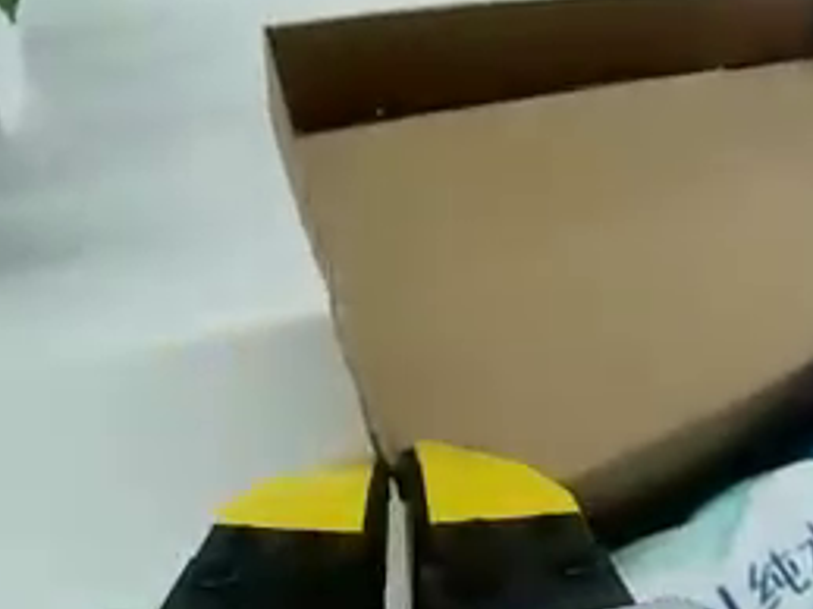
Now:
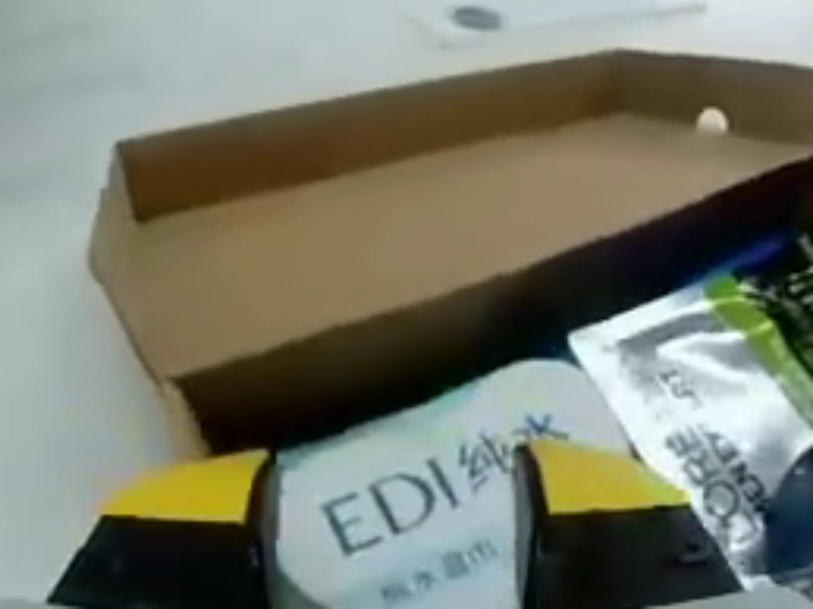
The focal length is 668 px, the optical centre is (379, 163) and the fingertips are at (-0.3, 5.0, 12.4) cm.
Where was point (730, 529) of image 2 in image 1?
out of view
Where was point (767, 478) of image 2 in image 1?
out of view
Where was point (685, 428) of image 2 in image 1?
out of view
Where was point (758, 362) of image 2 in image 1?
out of view
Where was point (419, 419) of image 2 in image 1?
[689, 539]
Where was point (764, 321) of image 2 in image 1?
out of view
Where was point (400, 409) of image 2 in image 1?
[663, 528]
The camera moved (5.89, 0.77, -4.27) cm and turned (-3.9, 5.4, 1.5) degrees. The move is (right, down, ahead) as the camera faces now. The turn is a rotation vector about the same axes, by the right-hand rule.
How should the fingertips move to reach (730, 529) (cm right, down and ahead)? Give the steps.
Same point in image 1: out of view, so can't triangulate
Depth by eye ≈ 15.3 cm
Right of the camera ≈ 10.2 cm
Down from the camera ≈ 10.7 cm
Offset = (right, down, depth) - fingertips = (10.2, 10.7, 15.3) - (-0.3, 5.0, 12.4) = (10.5, 5.7, 2.9) cm
If I closed now, would that point be between the fingertips? no
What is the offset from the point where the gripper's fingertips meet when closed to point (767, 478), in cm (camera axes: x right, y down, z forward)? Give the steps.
Same point in image 1: out of view, so can't triangulate
Depth by eye ≈ 16.3 cm
Right of the camera ≈ 12.0 cm
Down from the camera ≈ 9.7 cm
Offset = (right, down, depth) - fingertips = (12.0, 9.7, 16.3) - (-0.3, 5.0, 12.4) = (12.3, 4.7, 3.9) cm
If I closed now, would that point be between the fingertips? no
